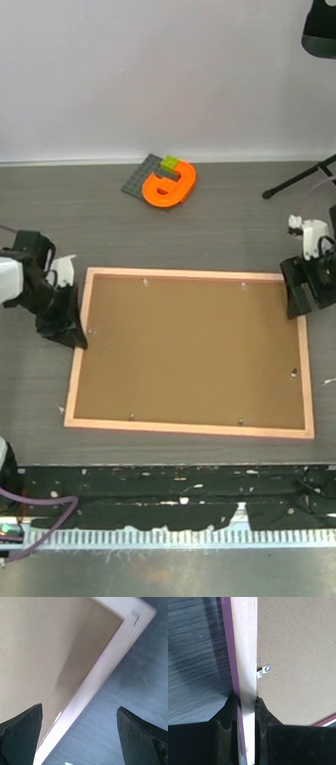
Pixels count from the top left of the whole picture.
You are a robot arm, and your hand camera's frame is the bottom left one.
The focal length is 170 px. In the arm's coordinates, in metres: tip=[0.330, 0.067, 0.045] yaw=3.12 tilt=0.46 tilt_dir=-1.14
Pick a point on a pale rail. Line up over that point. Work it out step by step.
Pale rail: pixel (98, 674)
Spot straight below the gripper: (85, 691)
Gap right in the picture ~ 0.013 m
Gap up in the picture ~ 0.020 m
Picture right, in the arm's axes = (cos(yaw), sin(yaw)) = (cos(3.12), sin(3.12)) = (-1.000, 0.022)
Picture up, in the arm's axes = (-sin(yaw), cos(yaw)) = (-0.022, -1.000)
Move = gap right * picture right + gap up * picture up = 0.013 * (-1.000, 0.022) + 0.020 * (-0.022, -1.000) = (-0.013, -0.020) m
Target = tip + move = (0.330, 0.067) + (-0.013, -0.020) = (0.317, 0.047) m
Length of the move = sqrt((-0.013)**2 + (-0.020)**2) = 0.024 m
Lined up before moving (within 0.02 m)? 0.024 >= 0.02, so no
